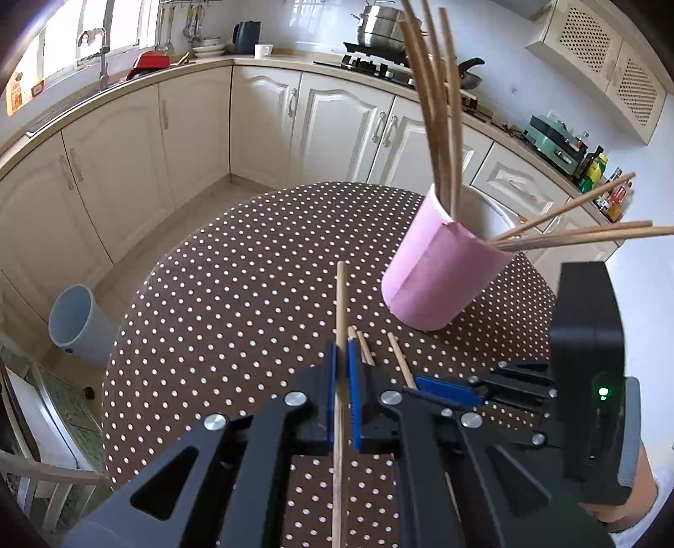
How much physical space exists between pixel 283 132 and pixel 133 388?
4.515 ft

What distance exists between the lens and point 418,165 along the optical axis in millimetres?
1001

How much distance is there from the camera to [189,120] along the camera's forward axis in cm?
98.7

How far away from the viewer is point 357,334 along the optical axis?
0.24 meters

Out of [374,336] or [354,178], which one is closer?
[374,336]

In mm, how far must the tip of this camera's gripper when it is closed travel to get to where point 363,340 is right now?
106

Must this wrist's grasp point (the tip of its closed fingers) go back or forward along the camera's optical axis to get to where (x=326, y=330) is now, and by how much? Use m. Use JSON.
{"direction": "forward", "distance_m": 0.104}

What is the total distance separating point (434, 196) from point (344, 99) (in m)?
1.07

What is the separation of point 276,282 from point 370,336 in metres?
0.10

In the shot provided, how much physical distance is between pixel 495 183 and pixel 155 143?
5.051ft

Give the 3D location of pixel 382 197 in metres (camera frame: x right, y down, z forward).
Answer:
(0.067, -0.129, 0.381)

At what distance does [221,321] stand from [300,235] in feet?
0.44

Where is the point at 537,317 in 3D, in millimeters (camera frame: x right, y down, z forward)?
(276, 50, 282)

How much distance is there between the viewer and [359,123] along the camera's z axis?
3.269 ft

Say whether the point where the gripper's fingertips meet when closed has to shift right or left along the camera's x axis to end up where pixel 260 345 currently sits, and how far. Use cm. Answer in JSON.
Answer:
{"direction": "left", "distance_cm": 6.7}

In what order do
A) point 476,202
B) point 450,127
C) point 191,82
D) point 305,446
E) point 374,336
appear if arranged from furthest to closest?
point 191,82
point 374,336
point 476,202
point 450,127
point 305,446

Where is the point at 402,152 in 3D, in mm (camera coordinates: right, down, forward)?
(272, -550, 995)

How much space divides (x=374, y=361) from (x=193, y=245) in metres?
0.23

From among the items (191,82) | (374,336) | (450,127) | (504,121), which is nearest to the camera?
(450,127)

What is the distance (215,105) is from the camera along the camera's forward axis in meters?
1.08

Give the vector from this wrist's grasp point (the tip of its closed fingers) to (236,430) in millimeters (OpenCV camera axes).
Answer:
(-32, 12, -63)

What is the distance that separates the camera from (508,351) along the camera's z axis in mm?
241

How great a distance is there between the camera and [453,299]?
0.20 meters

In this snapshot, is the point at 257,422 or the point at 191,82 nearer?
the point at 257,422

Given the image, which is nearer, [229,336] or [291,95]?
[229,336]

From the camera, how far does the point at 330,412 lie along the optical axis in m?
0.08

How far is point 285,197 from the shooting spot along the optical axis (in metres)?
0.33
